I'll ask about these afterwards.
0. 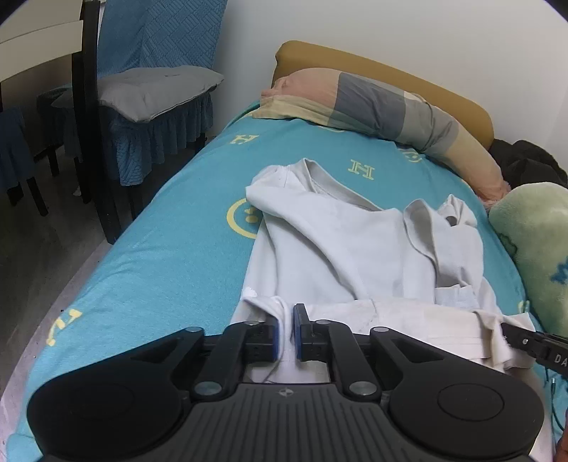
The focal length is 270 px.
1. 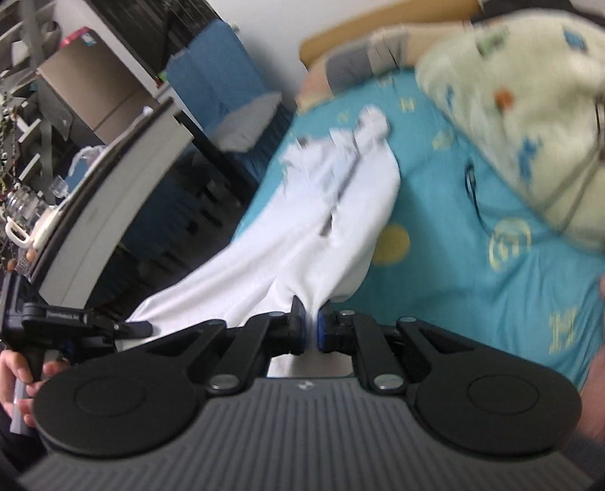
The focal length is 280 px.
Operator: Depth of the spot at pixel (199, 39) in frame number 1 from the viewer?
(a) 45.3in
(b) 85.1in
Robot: a
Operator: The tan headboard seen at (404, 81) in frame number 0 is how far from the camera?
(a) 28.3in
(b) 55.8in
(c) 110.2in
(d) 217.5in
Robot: a
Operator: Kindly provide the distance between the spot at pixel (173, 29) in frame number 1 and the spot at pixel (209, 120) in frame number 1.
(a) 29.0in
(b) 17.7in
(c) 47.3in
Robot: a
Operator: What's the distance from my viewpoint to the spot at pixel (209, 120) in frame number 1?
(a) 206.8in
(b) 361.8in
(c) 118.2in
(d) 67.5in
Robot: d
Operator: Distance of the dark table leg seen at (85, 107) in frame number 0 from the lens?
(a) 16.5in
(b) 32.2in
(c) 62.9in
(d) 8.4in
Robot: a
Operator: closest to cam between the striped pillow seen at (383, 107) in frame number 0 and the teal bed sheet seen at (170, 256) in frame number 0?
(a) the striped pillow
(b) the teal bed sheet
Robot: b
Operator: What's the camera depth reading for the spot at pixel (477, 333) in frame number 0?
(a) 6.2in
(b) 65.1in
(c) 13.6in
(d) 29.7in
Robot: a
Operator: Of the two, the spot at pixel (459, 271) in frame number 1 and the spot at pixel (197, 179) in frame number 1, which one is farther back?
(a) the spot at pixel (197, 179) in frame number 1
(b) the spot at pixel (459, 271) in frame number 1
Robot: a
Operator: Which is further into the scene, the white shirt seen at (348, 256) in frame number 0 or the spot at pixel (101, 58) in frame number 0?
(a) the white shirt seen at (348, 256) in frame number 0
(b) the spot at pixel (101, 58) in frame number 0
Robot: b
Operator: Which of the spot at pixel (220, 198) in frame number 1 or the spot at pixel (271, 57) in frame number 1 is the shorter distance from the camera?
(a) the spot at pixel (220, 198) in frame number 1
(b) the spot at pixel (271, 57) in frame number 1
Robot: b
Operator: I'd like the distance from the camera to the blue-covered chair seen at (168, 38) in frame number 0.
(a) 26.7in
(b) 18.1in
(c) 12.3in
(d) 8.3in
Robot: a
